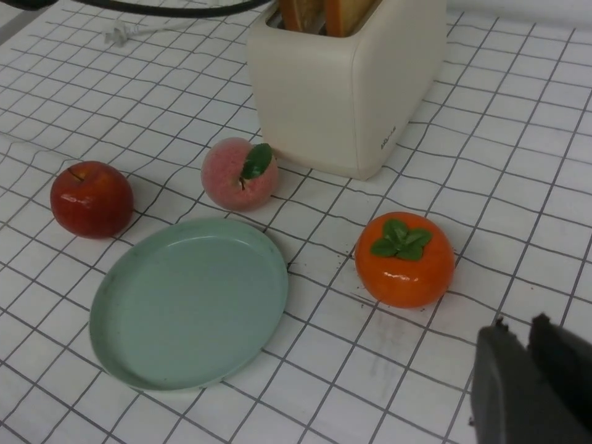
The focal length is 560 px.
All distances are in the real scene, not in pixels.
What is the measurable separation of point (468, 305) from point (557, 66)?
1.208 feet

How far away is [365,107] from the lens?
0.510 m

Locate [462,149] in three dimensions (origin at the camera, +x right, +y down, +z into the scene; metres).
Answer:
(0.186, -0.081, 0.628)

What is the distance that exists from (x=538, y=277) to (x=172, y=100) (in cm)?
52.9

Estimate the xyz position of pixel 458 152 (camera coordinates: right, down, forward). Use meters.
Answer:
(0.181, -0.077, 0.625)

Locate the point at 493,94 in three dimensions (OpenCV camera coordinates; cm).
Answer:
(23.8, -15.4, 67.9)

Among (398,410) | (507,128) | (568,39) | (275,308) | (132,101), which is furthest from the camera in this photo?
(132,101)

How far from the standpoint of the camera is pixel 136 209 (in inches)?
25.75

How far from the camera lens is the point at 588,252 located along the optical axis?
0.510 metres

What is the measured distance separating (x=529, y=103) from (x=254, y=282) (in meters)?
0.387

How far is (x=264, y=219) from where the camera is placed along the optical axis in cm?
61.0

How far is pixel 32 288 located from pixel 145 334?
16.2cm

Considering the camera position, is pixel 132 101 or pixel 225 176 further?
pixel 132 101

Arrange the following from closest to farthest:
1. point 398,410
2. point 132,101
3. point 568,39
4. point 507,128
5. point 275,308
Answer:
point 398,410
point 275,308
point 507,128
point 568,39
point 132,101

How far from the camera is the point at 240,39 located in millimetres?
862

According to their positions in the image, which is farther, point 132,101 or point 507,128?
point 132,101

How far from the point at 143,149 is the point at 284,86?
273mm

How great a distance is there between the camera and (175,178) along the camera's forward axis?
67.9 centimetres

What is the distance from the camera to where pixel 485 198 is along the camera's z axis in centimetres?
57.3

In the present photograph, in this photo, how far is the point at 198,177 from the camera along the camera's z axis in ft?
2.203

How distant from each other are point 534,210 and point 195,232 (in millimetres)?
341

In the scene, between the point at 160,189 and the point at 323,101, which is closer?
the point at 323,101

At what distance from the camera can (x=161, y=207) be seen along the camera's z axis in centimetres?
65.0
